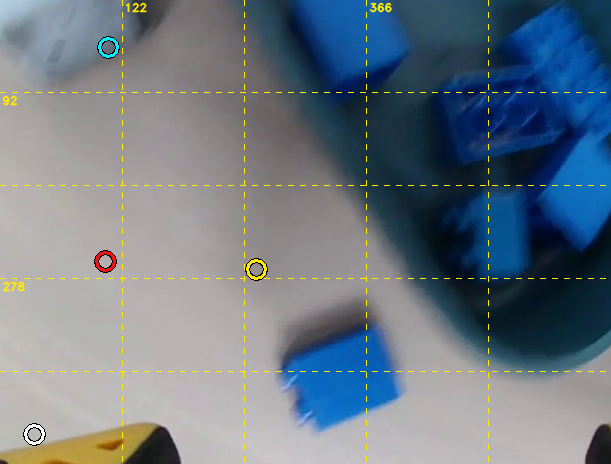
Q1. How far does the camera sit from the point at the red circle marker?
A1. 19.6 centimeters

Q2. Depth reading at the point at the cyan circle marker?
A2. 18.9 centimeters

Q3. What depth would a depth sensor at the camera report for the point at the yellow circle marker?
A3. 20.4 centimeters

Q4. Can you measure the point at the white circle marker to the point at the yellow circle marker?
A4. 12.6 centimeters

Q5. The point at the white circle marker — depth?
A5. 18.7 centimeters

